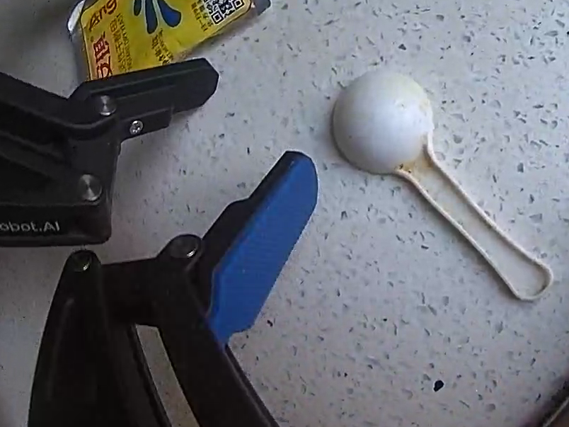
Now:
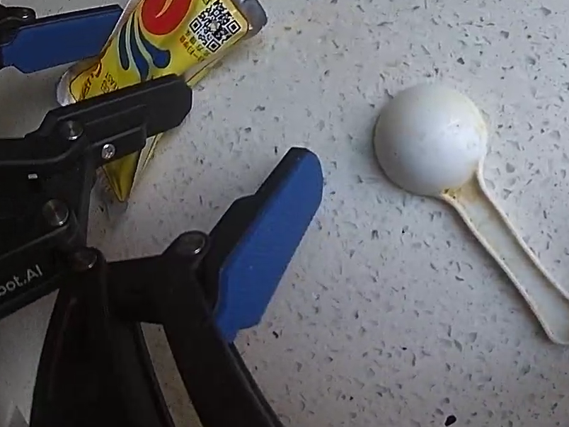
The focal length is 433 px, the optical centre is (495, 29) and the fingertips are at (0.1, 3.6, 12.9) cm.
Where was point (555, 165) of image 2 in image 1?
[499, 132]
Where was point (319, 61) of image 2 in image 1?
[277, 64]
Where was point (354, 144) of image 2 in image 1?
[315, 134]
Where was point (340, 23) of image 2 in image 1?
[292, 26]
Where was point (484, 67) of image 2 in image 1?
[424, 50]
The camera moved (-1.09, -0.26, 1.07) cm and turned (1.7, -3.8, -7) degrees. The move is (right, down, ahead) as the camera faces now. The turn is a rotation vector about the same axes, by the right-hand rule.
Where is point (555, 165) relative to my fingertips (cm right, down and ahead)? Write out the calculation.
Match in image 1: (499, 132)
Lens distortion: small
Without the rotation = (499, 132) rotated by (-1.7, 3.8, 7) degrees = (514, 147)
Shift in x = 514 − 555 = -41 px
Pixels from centre = 514 − 495 = 19 px
Depth = (focal length × move right − pixels from centre × move ahead) ÷ shift = (433 × (-1.09) − 19 × 1.07) ÷ (-41) = (-471.97 − 20.33) ÷ (-41) = -492.3 ÷ (-41) = 12.0 cm
Right of the camera = (x − centre x) × depth ÷ focal length = (555 − 495) × 12.0 ÷ 433 = 1.7 cm
Down from the camera = (y − centre y) × depth ÷ focal length = (165 − 29) × 12.0 ÷ 433 = 3.8 cm
Offset = (right, down, depth) − fingertips = (1.7, 3.8, 12.0) − (0.1, 3.6, 12.9) = (1.6, 0.2, -0.9) cm
Is that point where the fingertips would close? yes
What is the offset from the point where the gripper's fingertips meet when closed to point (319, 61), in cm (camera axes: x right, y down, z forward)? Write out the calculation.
Match in image 1: (277, 64)
Lens distortion: too large to triangulate
Depth ≈ 12.4 cm
Right of the camera ≈ -5.4 cm
Down from the camera ≈ 1.0 cm
Offset = (right, down, depth) − fingertips = (-5.4, 1.0, 12.4) − (0.1, 3.6, 12.9) = (-5.5, -2.6, -0.5) cm
Is that point where the fingertips would close? no
